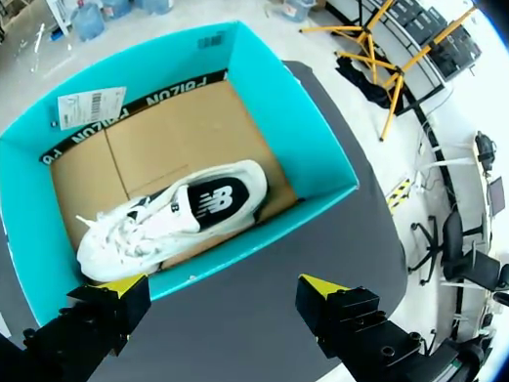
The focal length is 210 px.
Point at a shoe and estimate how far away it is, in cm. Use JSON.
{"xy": [132, 238], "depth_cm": 22.4}
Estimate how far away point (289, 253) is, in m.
0.34
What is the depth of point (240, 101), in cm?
35.4
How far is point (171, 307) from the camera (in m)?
0.30
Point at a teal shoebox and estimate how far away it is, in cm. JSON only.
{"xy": [226, 52], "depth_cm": 27.4}
